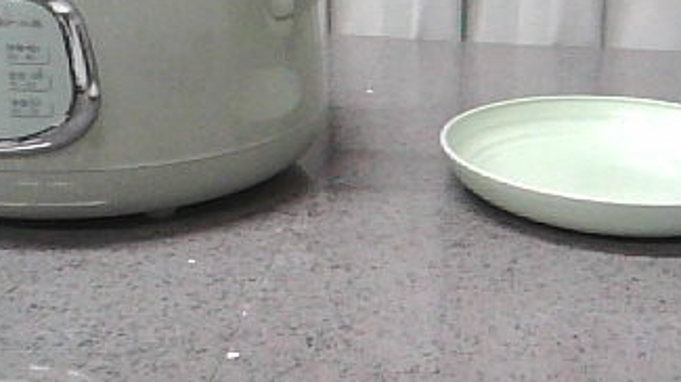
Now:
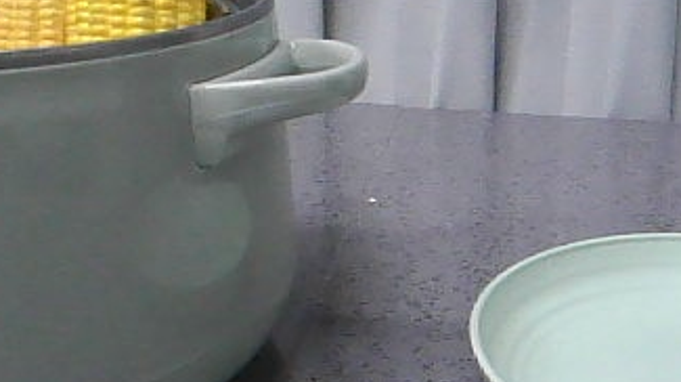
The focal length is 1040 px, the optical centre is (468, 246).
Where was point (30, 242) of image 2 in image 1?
[185, 49]
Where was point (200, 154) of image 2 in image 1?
[275, 9]
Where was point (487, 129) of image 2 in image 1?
[456, 51]
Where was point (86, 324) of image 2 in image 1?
[214, 103]
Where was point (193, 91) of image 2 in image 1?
out of view
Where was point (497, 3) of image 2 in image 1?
out of view
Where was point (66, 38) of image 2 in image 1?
out of view
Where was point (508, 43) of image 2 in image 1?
out of view
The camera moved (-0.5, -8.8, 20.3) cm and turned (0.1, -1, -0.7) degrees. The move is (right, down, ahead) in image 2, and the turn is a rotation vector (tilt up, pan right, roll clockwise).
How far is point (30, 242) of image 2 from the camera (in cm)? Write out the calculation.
In image 1: (185, 49)
Lens distortion: small
Corrected for the turn = (185, 49) rotated by (-0.1, 1, 0.7) degrees = (207, 48)
Shift in y = 48 − 242 = -194 px
Pixels from centre = 48 − 246 = -198 px
Depth = (focal length × move down − pixels from centre × move ahead) ÷ shift = (1040 × (-8.8) − (-198) × 20.3) ÷ (-194) = (-9152 − (-4019.4)) ÷ (-194) = -5132.6 ÷ (-194) = 26.5 cm
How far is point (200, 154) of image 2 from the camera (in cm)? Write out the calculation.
In image 1: (275, 9)
Lens distortion: small
Corrected for the turn = (275, 9) rotated by (-0.1, 1, 0.7) degrees = (297, 9)
Shift in y = 9 − 154 = -145 px
Pixels from centre = 9 − 246 = -237 px
Depth = (focal length × move down − pixels from centre × move ahead) ÷ shift = (1040 × (-8.8) − (-237) × 20.3) ÷ (-145) = (-9152 − (-4811.1)) ÷ (-145) = -4340.9 ÷ (-145) = 29.9 cm
